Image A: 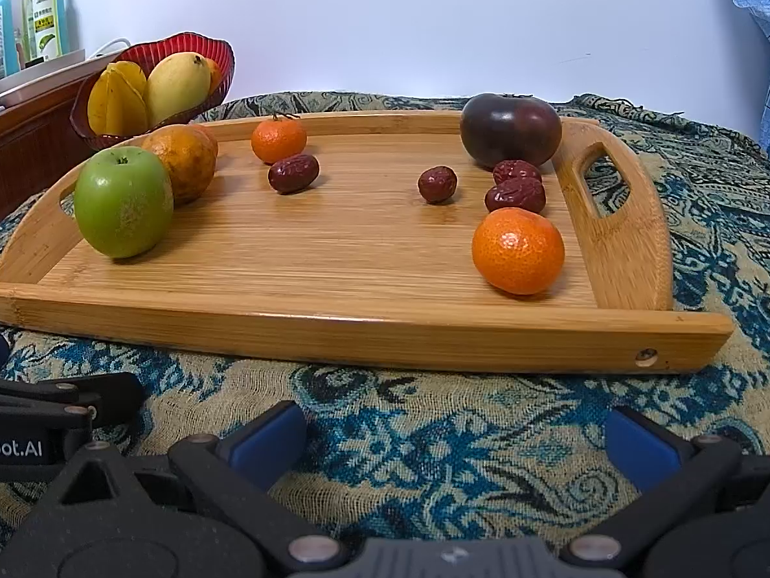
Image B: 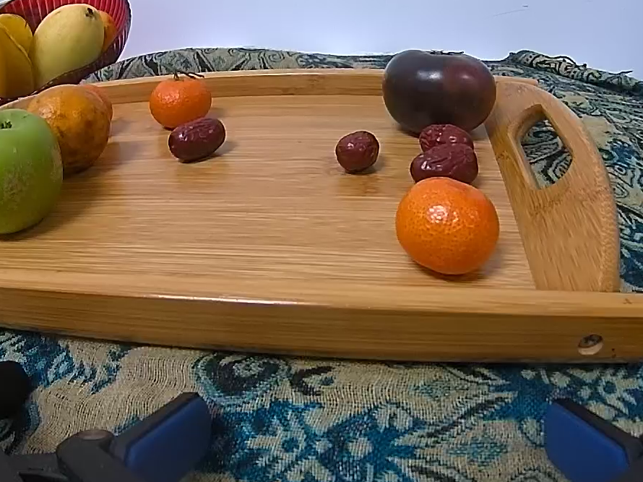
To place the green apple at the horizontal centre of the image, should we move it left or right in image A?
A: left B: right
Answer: B
